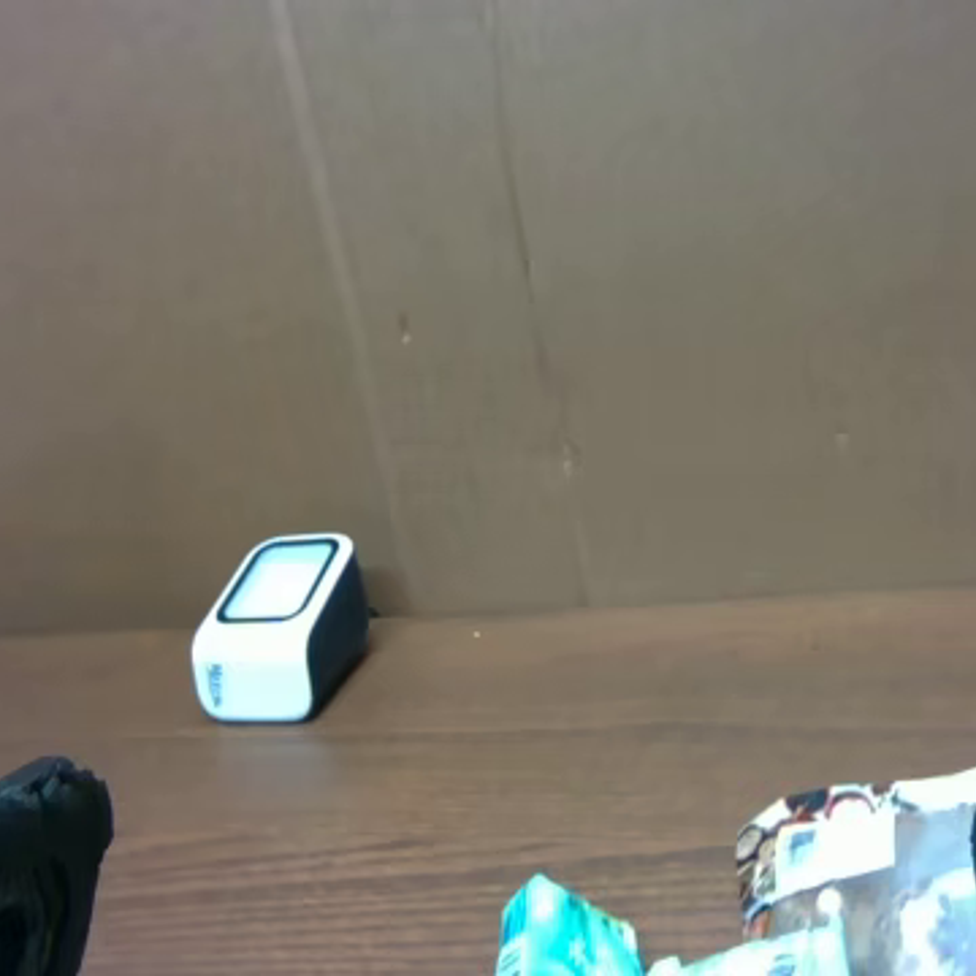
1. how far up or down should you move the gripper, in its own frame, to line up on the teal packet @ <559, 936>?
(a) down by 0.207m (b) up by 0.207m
a
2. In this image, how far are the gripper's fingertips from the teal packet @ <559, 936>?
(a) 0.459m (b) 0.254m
b
